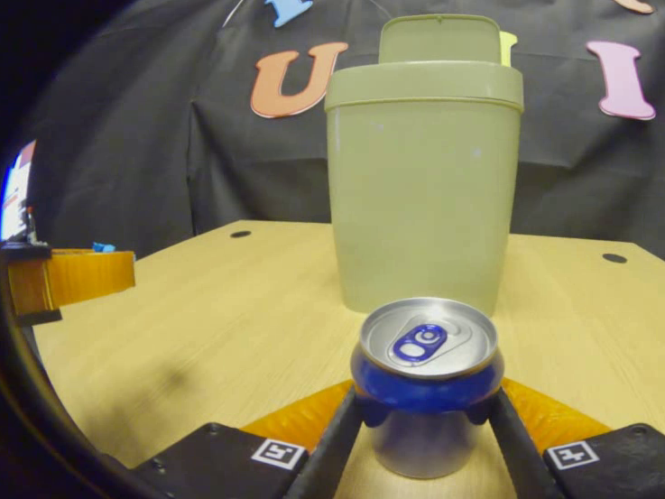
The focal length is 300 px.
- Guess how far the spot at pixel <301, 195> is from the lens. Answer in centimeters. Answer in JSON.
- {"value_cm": 83.8}
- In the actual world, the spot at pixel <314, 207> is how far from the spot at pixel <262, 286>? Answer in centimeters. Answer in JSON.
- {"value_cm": 45.7}
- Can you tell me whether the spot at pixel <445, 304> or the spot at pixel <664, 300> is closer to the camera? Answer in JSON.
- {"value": "spot at pixel <445, 304>"}
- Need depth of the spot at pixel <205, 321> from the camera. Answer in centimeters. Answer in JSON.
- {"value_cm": 33.0}
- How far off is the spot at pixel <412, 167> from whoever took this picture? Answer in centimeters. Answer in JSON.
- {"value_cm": 24.5}
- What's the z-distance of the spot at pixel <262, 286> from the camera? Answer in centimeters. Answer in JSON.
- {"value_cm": 42.1}
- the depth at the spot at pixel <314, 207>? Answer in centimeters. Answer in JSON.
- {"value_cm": 83.2}
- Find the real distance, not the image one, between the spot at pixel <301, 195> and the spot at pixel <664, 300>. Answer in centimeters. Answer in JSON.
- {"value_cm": 88.7}
